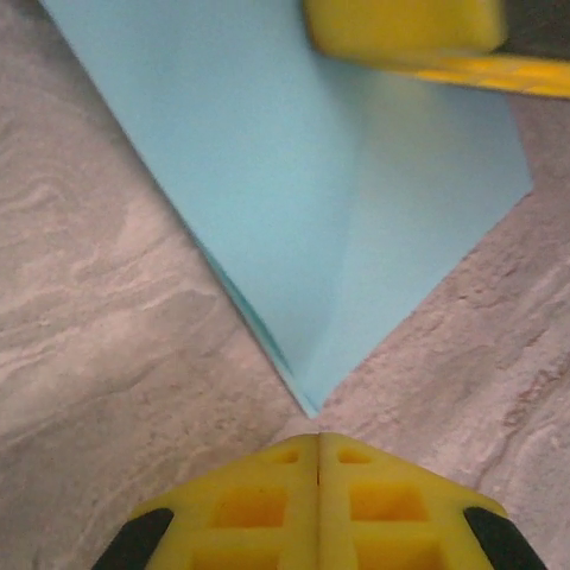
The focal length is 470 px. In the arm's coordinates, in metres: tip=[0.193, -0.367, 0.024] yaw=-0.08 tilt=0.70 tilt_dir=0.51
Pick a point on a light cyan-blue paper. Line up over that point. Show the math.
Light cyan-blue paper: at (333, 184)
Where the gripper would land: (287, 443)
Error right in the picture: about 0.011 m
Error up in the picture: about 0.056 m
Picture right, in the arm's axes = (cos(yaw), sin(yaw)) = (cos(-0.08), sin(-0.08)) = (0.997, -0.080)
Picture up, in the arm's axes = (-sin(yaw), cos(yaw)) = (0.080, 0.997)
Move = error right * picture right + error up * picture up = 0.011 * (0.997, -0.080) + 0.056 * (0.080, 0.997) = (0.015, 0.055) m
Target = tip + move = (0.193, -0.367) + (0.015, 0.055) = (0.208, -0.312) m
Distance to move = sqrt(0.015^2 + 0.055^2) = 0.057 m
Already lined up (within 0.02 m)? 0.057 >= 0.02, so no
